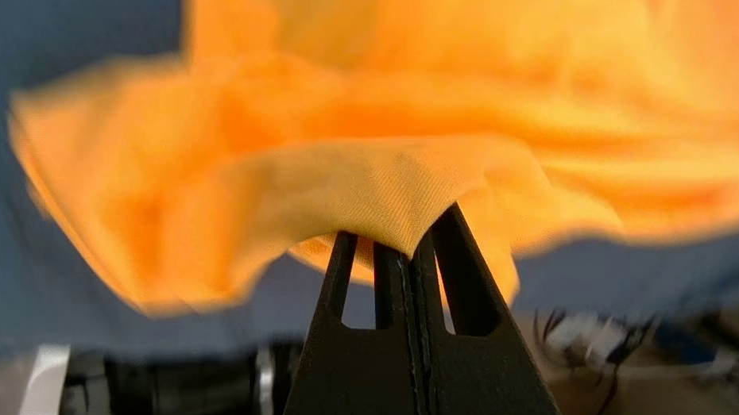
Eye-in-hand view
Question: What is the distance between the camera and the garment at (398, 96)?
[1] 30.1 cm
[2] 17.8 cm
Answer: 2

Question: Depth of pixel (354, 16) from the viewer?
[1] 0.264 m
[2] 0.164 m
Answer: 2

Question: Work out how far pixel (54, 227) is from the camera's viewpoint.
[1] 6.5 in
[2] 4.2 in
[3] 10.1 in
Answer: 1

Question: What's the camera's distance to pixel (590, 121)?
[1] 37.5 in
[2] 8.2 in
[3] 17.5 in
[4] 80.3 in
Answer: 2

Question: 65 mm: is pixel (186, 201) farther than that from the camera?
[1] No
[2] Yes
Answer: 2

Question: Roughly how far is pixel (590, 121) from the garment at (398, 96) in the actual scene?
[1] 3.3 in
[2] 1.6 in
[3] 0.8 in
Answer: 1

